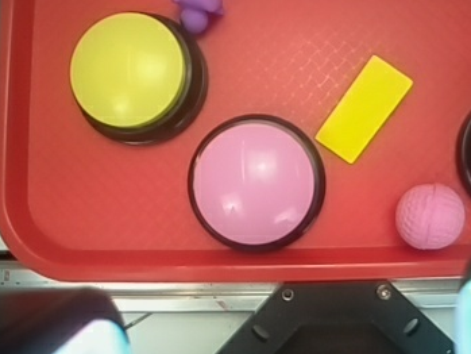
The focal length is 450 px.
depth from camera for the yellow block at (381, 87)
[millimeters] 282 millimeters
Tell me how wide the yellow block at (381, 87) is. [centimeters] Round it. 3 centimeters
